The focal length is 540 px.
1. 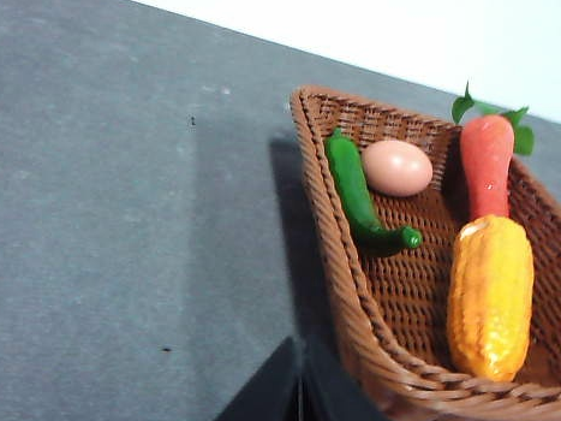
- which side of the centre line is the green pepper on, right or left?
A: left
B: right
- B
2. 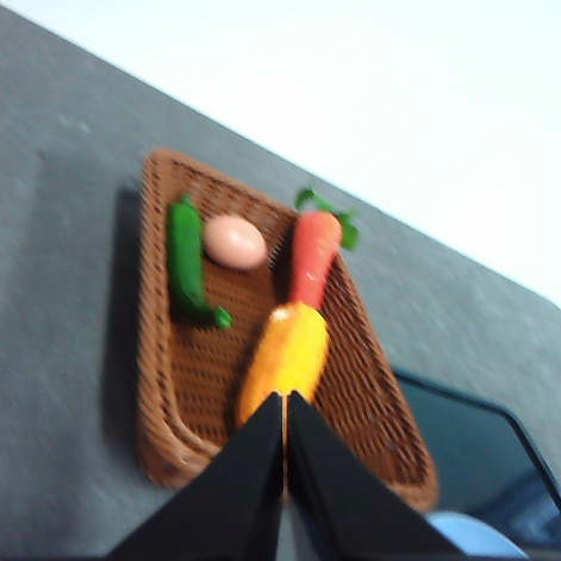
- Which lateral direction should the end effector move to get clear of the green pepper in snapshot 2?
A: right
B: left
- A
